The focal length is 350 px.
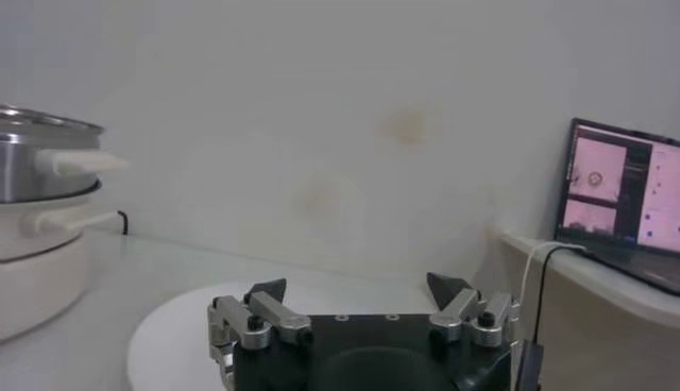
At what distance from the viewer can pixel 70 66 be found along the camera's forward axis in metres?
0.663

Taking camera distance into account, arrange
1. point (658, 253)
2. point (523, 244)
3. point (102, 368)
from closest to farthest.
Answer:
point (102, 368)
point (523, 244)
point (658, 253)

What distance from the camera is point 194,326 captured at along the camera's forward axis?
16.75 inches

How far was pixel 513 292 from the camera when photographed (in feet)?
2.484

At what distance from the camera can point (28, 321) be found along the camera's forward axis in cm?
36.4

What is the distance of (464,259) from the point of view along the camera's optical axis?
746mm

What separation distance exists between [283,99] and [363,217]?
284 millimetres

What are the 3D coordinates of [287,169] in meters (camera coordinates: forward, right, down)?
(0.699, -0.110, -0.065)

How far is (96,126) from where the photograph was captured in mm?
430

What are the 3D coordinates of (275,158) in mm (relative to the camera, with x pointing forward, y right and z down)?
(696, -133, -85)

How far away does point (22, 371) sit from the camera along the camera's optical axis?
326mm

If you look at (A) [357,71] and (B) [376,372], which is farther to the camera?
(A) [357,71]

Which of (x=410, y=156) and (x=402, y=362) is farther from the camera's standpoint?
(x=410, y=156)

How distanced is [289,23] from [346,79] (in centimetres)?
14.9

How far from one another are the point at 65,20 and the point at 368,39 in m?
0.572

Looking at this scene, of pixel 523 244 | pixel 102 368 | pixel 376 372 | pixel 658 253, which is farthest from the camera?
pixel 658 253

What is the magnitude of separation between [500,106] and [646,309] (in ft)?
1.450

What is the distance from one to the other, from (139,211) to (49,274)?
0.338m

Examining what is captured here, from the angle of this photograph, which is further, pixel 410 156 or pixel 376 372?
pixel 410 156

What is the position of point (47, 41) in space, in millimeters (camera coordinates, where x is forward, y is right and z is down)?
(656, -559, -303)

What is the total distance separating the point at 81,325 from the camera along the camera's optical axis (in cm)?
40.4

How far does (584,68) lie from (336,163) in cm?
54.1

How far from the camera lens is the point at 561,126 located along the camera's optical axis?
0.717m
